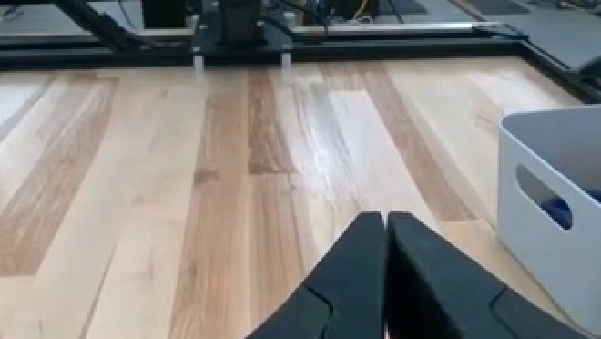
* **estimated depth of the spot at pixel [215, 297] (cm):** 35.3
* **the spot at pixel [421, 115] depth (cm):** 60.0
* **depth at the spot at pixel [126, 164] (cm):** 50.4
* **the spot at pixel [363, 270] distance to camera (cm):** 8.0
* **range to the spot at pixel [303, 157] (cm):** 51.6
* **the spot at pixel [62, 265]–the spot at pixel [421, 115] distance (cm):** 36.9
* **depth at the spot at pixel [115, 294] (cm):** 35.6
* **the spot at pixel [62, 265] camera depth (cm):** 38.2
